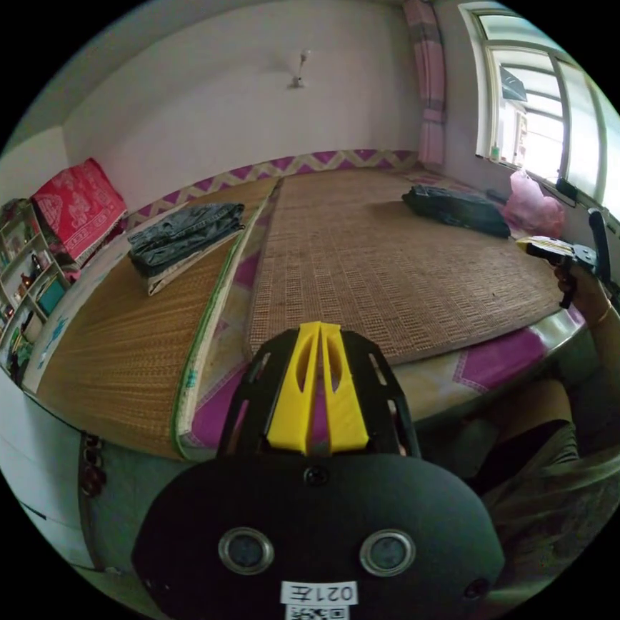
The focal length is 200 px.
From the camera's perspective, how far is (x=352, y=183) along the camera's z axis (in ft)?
4.403

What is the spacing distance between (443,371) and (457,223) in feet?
2.374

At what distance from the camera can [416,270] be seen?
0.498 metres

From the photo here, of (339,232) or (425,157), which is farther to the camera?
(425,157)

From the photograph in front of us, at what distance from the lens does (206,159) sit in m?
1.884

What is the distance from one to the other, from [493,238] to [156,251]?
1288mm

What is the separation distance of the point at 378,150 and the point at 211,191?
2.074 meters

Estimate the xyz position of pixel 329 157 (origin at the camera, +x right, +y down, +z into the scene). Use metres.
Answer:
(0.198, -1.801, 2.010)

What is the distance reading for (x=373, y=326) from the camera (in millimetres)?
390

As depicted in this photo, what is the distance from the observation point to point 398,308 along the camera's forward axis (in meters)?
0.412

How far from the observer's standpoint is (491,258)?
505mm

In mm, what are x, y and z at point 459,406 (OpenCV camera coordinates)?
(254, 163, 261)

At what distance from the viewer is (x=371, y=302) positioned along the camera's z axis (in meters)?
0.437

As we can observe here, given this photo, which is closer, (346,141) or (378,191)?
(378,191)

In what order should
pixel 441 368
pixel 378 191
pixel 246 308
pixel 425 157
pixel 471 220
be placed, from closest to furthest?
1. pixel 441 368
2. pixel 246 308
3. pixel 471 220
4. pixel 378 191
5. pixel 425 157

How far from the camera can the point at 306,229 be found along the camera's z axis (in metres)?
0.759

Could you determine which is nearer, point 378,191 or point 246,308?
point 246,308

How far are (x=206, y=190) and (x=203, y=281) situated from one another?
7.475ft

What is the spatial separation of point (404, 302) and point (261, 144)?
250.0 centimetres

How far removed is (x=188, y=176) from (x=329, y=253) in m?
2.563

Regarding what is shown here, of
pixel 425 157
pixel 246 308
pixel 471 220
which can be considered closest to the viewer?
pixel 246 308

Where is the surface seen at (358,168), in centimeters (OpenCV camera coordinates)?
(51.4, -160.4, 194.7)

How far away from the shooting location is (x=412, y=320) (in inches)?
15.17
